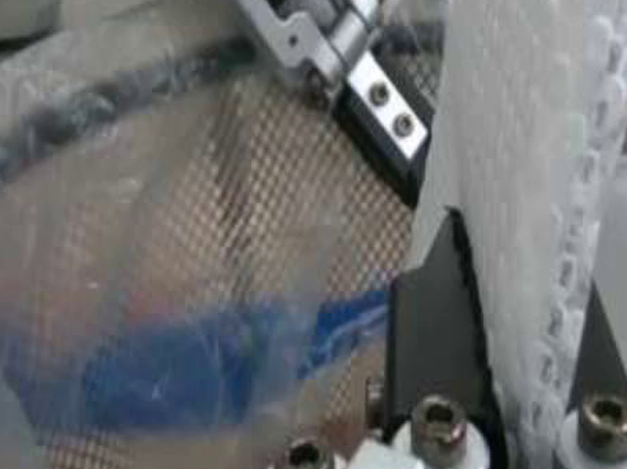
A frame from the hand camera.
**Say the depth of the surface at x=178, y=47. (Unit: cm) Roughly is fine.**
The distance from the camera to the surface at x=178, y=47 is 23cm.

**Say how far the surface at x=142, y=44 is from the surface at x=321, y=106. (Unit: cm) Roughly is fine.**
The actual distance between the surface at x=142, y=44 and the surface at x=321, y=106 is close to 6cm.

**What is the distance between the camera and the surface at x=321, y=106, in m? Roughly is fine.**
The surface at x=321, y=106 appears at a camera distance of 0.25m.

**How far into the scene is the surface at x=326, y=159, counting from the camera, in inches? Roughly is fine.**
The surface at x=326, y=159 appears at a camera distance of 10in.

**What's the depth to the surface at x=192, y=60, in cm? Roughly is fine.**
Measured from the camera, the surface at x=192, y=60 is 23cm away.

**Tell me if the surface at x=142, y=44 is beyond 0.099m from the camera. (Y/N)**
Y

